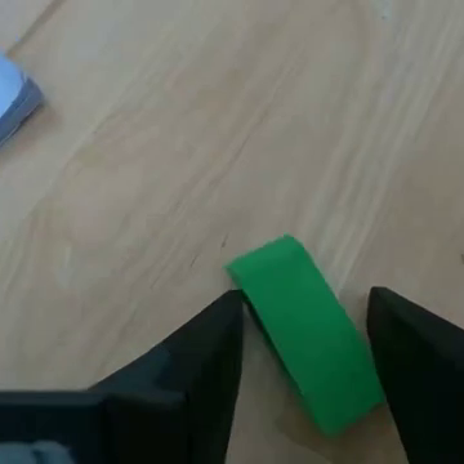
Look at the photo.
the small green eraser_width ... 0.02 m
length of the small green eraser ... 0.05 m
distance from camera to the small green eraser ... 0.10 m
